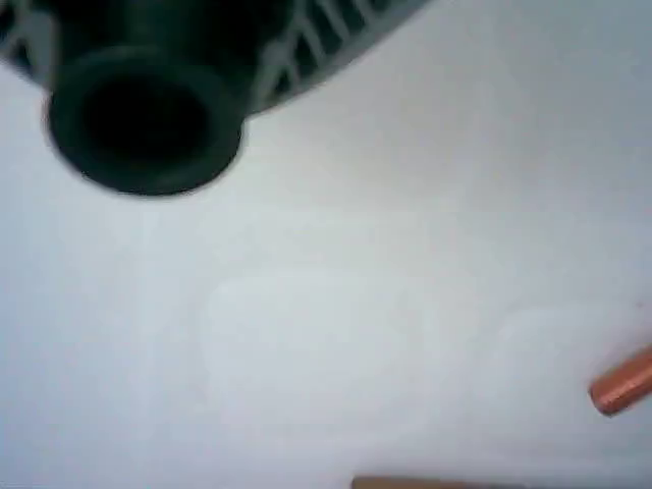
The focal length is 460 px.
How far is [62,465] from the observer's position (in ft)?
0.549

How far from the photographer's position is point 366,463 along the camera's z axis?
0.171 metres

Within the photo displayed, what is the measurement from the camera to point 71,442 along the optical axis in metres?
0.171

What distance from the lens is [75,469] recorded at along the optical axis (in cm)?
16.7

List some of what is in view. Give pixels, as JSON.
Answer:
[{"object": "held sleeve", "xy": [144, 122]}]
